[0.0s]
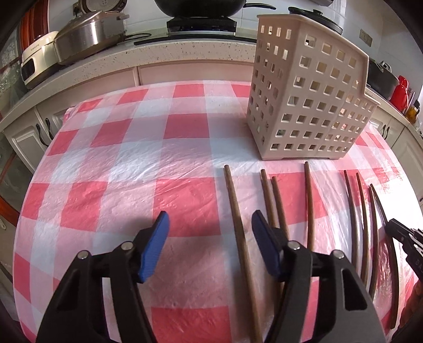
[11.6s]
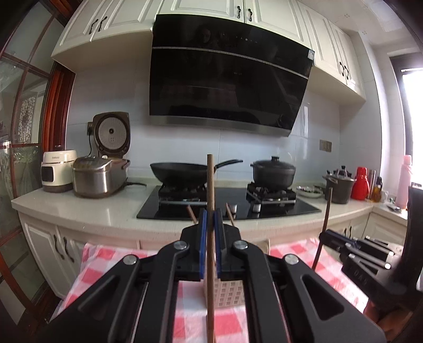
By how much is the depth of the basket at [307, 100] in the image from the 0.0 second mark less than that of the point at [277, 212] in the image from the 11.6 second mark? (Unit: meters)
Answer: 0.526
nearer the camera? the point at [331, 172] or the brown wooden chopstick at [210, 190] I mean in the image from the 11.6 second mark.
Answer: brown wooden chopstick at [210, 190]
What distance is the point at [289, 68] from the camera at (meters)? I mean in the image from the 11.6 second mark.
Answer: 0.713
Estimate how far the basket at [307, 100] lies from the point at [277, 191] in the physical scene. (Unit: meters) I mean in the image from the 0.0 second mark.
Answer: 0.090
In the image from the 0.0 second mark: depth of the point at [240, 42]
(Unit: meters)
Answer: 0.243
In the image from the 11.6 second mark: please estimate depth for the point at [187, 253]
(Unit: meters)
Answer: 0.074
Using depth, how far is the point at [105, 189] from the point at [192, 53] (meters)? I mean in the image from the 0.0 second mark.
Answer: 0.272
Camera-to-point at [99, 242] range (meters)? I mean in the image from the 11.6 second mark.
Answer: 0.437
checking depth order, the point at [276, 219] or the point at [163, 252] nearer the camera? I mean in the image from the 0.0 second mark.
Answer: point at [163, 252]
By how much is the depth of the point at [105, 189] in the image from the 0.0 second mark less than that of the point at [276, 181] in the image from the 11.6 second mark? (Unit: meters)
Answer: 0.595
